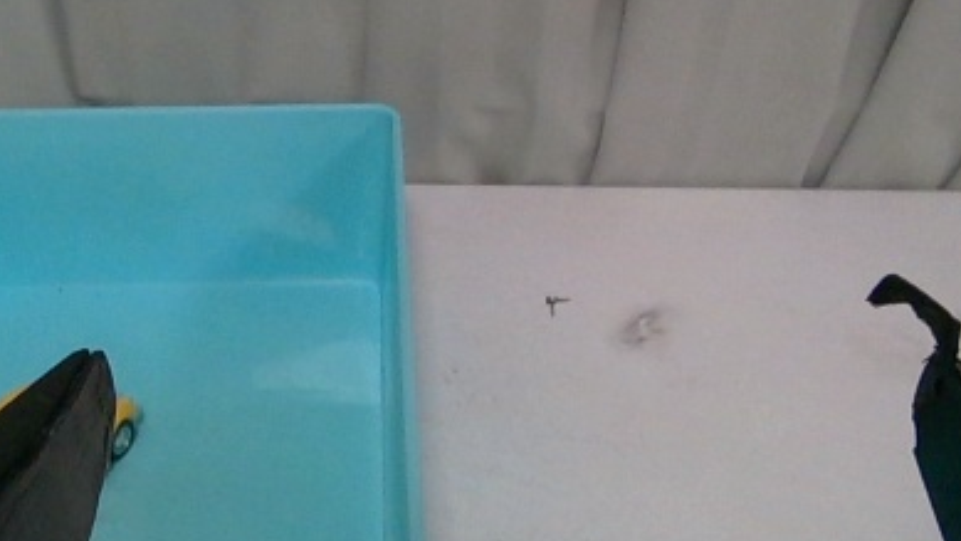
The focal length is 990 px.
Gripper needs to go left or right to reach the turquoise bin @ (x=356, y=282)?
left

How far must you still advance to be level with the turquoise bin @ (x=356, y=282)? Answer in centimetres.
33.1 centimetres

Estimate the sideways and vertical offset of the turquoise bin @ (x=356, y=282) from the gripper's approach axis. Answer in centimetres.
3.3 centimetres left, 24.6 centimetres down

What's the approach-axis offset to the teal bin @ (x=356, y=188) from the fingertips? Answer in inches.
13.1 inches

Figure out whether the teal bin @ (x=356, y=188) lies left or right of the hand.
left

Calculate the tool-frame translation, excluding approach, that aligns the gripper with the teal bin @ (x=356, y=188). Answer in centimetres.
3.1 centimetres left, 18.9 centimetres down

